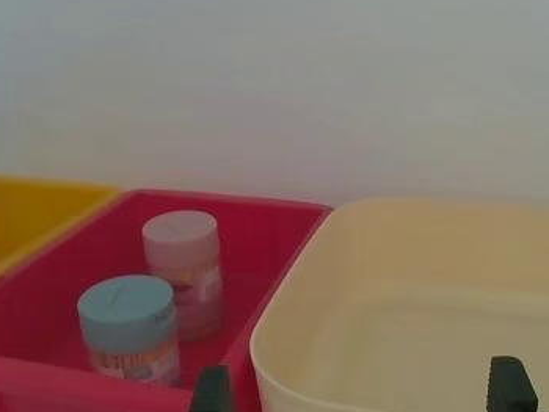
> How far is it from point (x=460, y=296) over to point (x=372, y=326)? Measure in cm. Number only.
8.0
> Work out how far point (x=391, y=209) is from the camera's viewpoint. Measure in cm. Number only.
47.3
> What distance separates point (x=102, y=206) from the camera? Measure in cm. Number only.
49.7
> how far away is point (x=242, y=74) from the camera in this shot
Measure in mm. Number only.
533
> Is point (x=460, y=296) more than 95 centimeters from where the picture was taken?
No.
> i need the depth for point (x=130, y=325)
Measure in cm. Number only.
31.8
